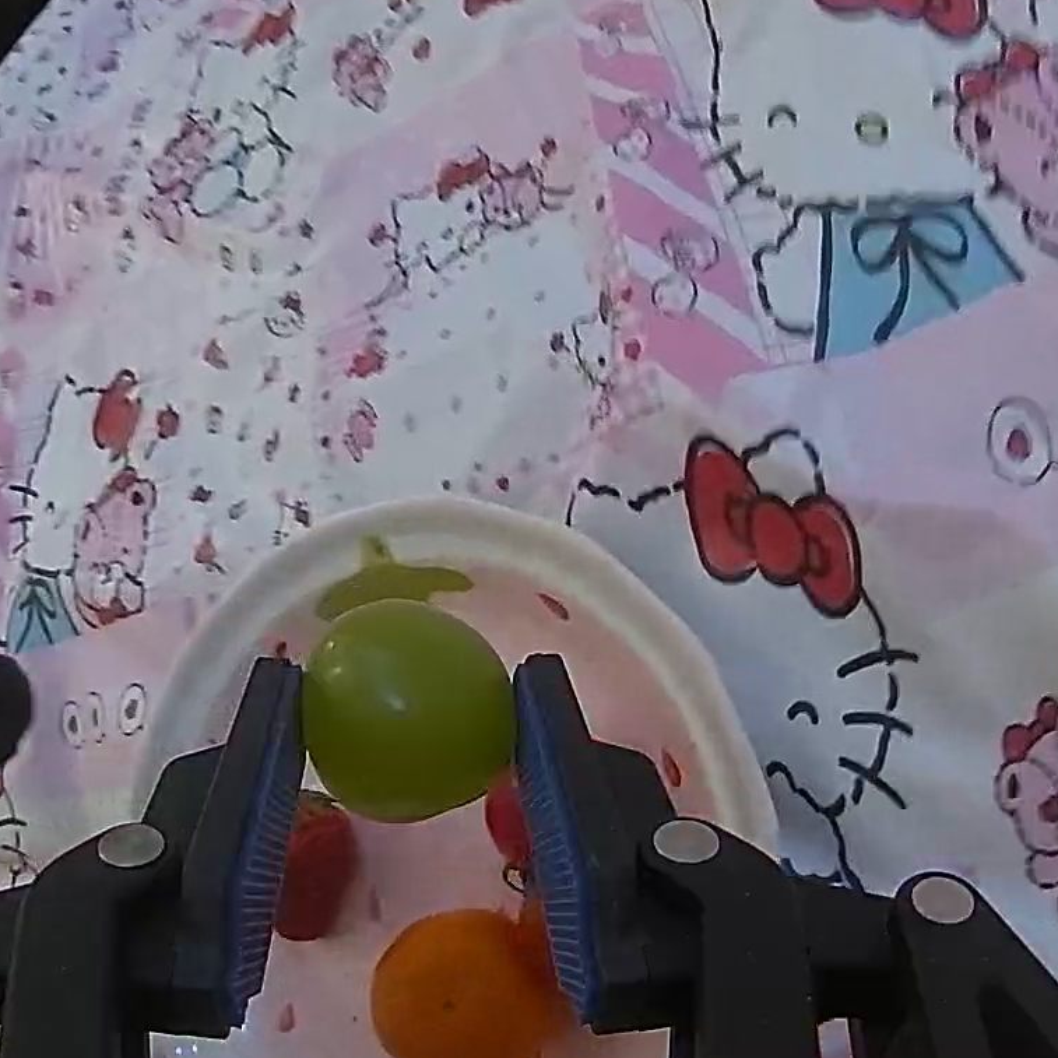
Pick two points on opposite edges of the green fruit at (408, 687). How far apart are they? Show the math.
Real span ≈ 3.3 cm
Edges: (408, 601), (408, 821)
Span in pixels = 821 - 601 = 220 px
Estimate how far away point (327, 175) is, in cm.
32.1
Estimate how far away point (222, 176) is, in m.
0.367
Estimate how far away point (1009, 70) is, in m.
0.155
